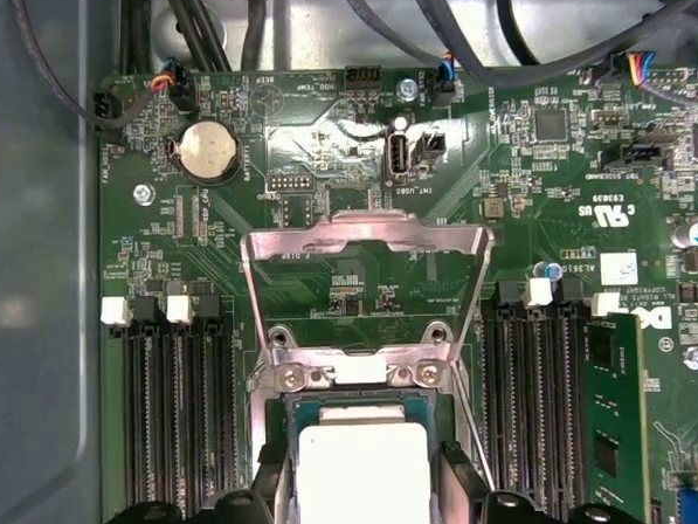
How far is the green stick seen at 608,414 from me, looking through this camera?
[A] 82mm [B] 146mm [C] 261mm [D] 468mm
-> B
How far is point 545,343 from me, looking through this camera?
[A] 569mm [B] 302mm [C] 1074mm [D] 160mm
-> D
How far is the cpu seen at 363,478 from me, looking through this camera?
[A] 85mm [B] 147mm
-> B
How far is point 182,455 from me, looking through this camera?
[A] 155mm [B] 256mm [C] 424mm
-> A
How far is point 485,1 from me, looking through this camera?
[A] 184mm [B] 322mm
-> A
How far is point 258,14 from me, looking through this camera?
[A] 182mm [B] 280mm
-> A
